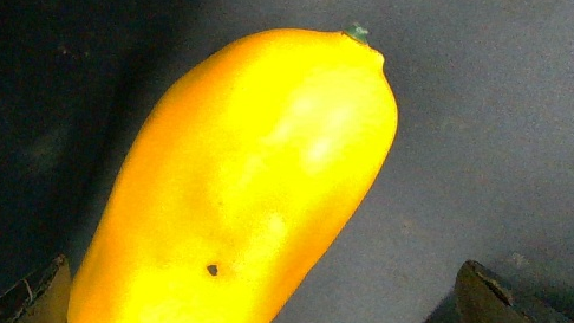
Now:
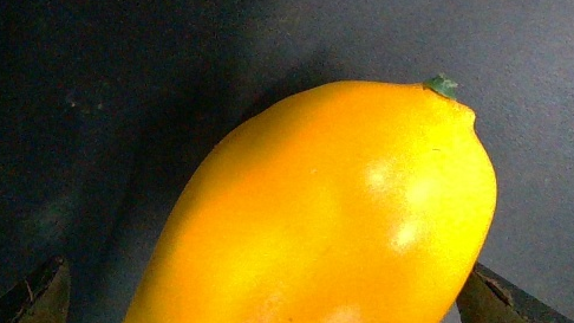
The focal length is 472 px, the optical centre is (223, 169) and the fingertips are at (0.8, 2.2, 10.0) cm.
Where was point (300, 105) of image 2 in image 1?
[236, 53]
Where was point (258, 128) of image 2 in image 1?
[201, 74]
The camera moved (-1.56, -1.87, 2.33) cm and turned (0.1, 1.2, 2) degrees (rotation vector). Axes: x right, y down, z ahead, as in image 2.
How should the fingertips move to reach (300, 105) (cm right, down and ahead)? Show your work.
Match in image 1: (236, 53)
Lens distortion: small
Without the rotation = (236, 53) rotated by (-0.1, -1.2, -2) degrees = (222, 54)
Shift in x = 222 - 300 = -78 px
Pixels from centre = 222 - 223 = -1 px
Depth = (focal length * move right - pixels from centre * move ahead) / shift = (472 * (-1.56) - (-1) * 2.33) / (-78) = (-736.32 - (-2.33)) / (-78) = -733.99 / (-78) = 9.4 cm
Right of the camera = (x - centre x) * depth / focal length = (300 - 223) * 9.4 / 472 = 1.5 cm
Down from the camera = (y - centre y) * depth / focal length = (105 - 169) * 9.4 / 472 = -1.3 cm
From the fingertips = (right, down, depth) - fingertips = (1.5, -1.3, 9.4) - (0.8, 2.2, 10.0) = (0.7, -3.5, -0.6) cm
Between the fingers? no
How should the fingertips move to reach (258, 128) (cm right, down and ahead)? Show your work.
Match in image 1: (201, 74)
Lens distortion: small
Without the rotation = (201, 74) rotated by (-0.1, -1.2, -2) degrees = (188, 76)
Shift in x = 188 - 258 = -70 px
Pixels from centre = 188 - 223 = -35 px
Depth = (focal length * move right - pixels from centre * move ahead) / shift = (472 * (-1.56) - (-35) * 2.33) / (-70) = (-736.32 - (-81.55)) / (-70) = -654.77 / (-70) = 9.4 cm
Right of the camera = (x - centre x) * depth / focal length = (258 - 223) * 9.4 / 472 = 0.7 cm
Down from the camera = (y - centre y) * depth / focal length = (128 - 169) * 9.4 / 472 = -0.8 cm
From the fingertips = (right, down, depth) - fingertips = (0.7, -0.8, 9.4) - (0.8, 2.2, 10.0) = (-0.1, -3.0, -0.6) cm
Between the fingers? no
